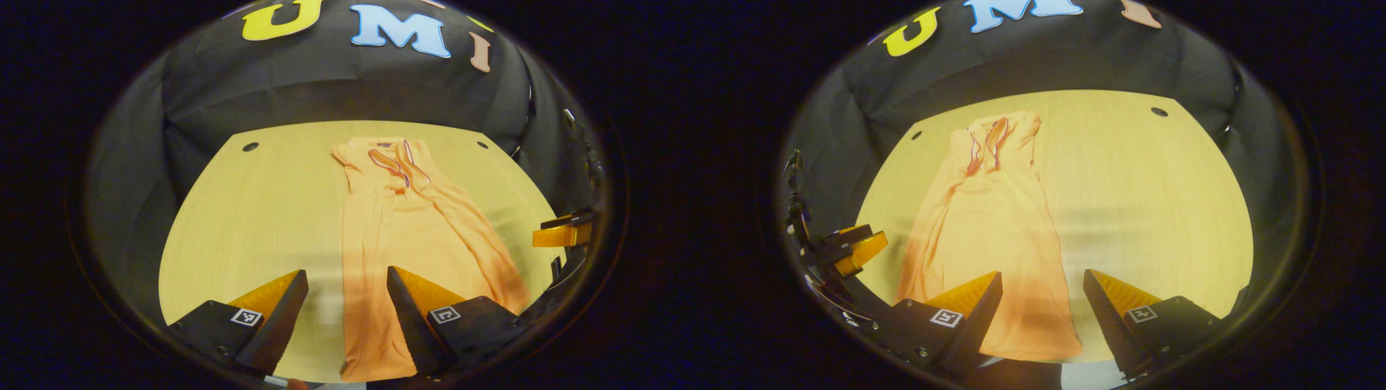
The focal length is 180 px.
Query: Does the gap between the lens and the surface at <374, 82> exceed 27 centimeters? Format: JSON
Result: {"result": true}
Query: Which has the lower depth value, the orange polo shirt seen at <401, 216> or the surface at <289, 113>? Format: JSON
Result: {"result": "orange polo shirt seen at <401, 216>"}
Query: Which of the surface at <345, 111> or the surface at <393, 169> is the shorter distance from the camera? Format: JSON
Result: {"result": "surface at <393, 169>"}
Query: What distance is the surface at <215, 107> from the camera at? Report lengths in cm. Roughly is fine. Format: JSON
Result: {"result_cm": 48}
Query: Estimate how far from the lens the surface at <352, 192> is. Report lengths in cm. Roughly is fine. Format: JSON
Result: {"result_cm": 32}
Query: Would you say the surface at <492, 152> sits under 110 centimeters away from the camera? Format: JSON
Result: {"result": true}
